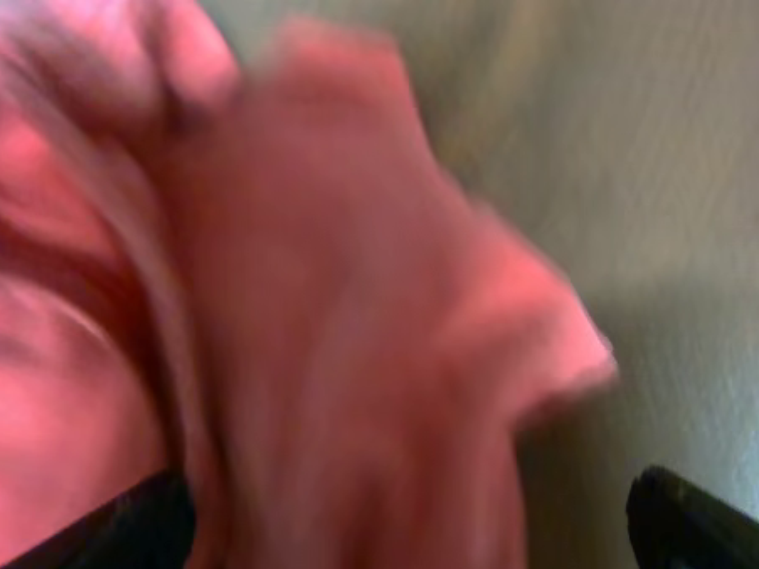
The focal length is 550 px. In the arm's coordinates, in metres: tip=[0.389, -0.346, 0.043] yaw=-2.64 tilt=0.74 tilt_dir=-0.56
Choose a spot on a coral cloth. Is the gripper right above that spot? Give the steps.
Coral cloth: pixel (201, 285)
Going straight down, the gripper lands at: (471, 472)
Error right in the picture ≈ -0.075 m
Error up in the picture ≈ 0.048 m
Picture right, in the arm's axes = (cos(yaw), sin(yaw)) = (cos(-2.64), sin(-2.64)) = (-0.877, -0.481)
Picture up, in the arm's axes = (-sin(yaw), cos(yaw)) = (0.481, -0.877)
Move = error right × picture right + error up × picture up = -0.075 × (-0.877, -0.481) + 0.048 × (0.481, -0.877) = (0.089, -0.006) m
Target = tip + move = (0.389, -0.346) + (0.089, -0.006) = (0.478, -0.352) m
Length of the move = √(0.089² + (-0.006)²) = 0.089 m
Lined up (within 0.02 m)? 0.089 ≥ 0.02, so no
